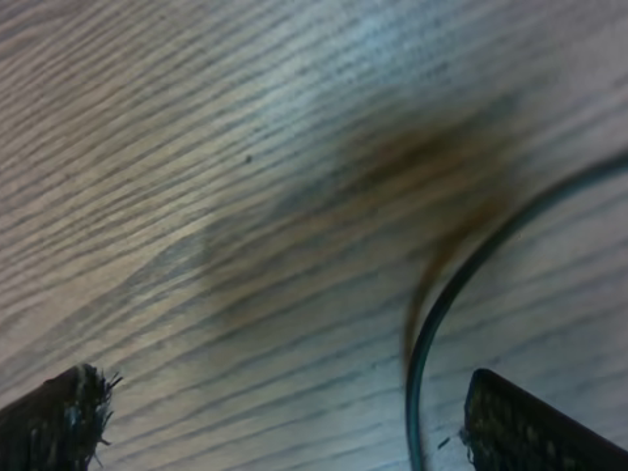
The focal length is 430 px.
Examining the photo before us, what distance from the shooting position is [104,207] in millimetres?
146

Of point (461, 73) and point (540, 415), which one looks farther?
point (461, 73)

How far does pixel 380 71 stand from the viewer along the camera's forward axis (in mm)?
121

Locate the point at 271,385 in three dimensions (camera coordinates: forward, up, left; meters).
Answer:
(0.152, -0.054, 0.015)

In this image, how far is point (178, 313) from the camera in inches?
5.94

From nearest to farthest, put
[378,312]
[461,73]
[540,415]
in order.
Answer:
1. [540,415]
2. [461,73]
3. [378,312]

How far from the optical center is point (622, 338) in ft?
0.421

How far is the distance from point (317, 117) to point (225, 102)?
0.096 feet

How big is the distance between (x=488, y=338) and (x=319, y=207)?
6.6cm

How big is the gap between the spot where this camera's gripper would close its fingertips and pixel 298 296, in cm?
4.9

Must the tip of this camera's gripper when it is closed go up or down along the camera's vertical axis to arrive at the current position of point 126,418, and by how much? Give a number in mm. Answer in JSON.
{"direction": "down", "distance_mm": 39}

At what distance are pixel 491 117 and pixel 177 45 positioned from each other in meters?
0.095

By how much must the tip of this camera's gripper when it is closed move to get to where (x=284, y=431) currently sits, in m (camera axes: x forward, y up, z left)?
(0.060, -0.037, 0.005)

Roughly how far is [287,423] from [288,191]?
0.278 ft

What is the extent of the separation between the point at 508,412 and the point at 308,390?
8.3 centimetres

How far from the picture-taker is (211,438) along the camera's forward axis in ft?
0.531

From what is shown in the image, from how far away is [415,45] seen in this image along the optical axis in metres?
0.118

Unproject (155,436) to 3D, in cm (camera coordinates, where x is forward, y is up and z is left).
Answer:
(16.6, -8.1, 6.4)

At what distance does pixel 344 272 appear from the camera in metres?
0.137

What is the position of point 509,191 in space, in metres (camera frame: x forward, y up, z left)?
(0.124, 0.013, -0.056)

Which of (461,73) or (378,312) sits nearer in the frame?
(461,73)

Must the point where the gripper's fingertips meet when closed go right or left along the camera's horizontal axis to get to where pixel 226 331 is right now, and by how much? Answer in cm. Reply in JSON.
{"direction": "left", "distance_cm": 2.5}

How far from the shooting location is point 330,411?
0.493 feet

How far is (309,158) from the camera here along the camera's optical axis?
130mm

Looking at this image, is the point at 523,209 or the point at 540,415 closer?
the point at 540,415

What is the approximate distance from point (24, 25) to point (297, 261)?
0.395ft

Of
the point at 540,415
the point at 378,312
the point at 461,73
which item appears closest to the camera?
the point at 540,415
